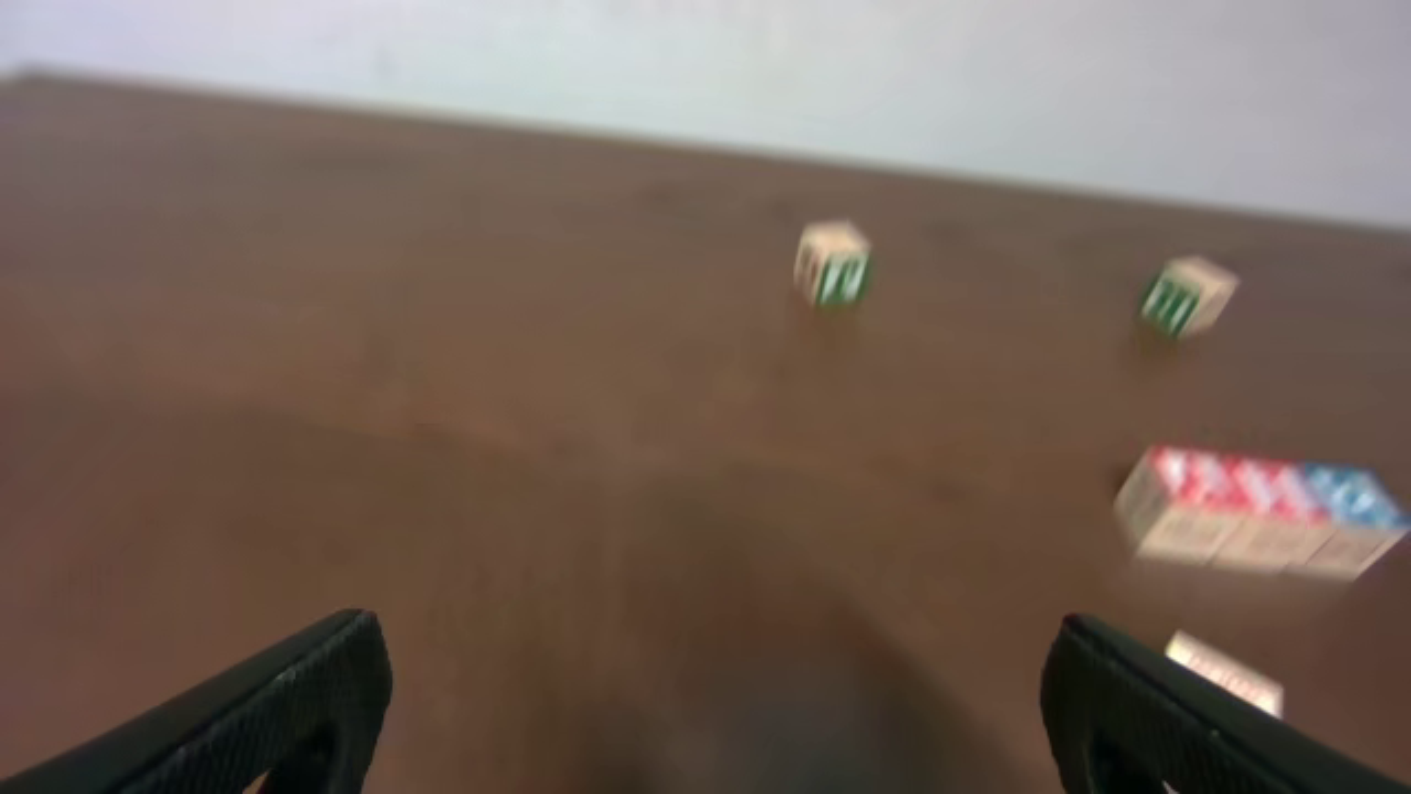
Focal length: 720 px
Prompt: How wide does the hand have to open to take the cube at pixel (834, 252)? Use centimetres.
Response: 4.1

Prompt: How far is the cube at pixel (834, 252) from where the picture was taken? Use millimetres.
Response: 389

